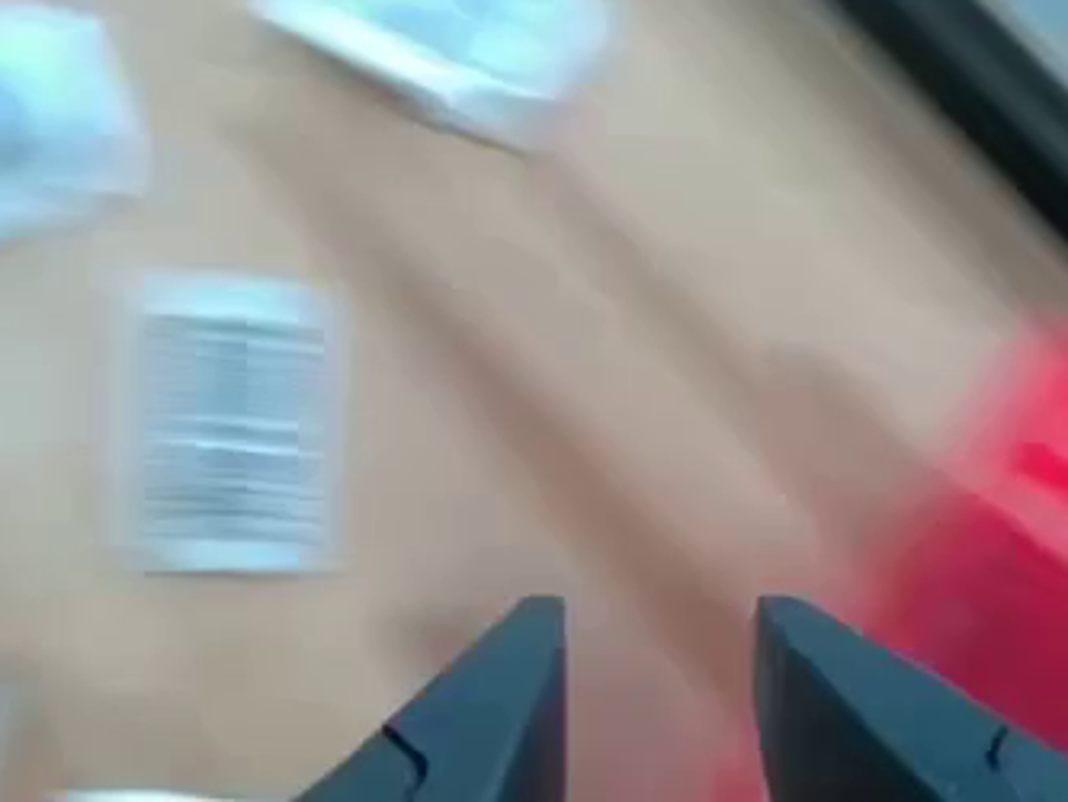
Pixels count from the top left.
Judging by the image, how wide do you think the small packet located at (238, 380) is? Tell me briefly.
My estimate is 0.041 m.
Figure out the length of the small packet located at (238, 380). Tell me briefly.
Around 0.062 m long.
What's the range from the camera to the small packet located at (238, 380)? Tell me briefly.
0.215 m.
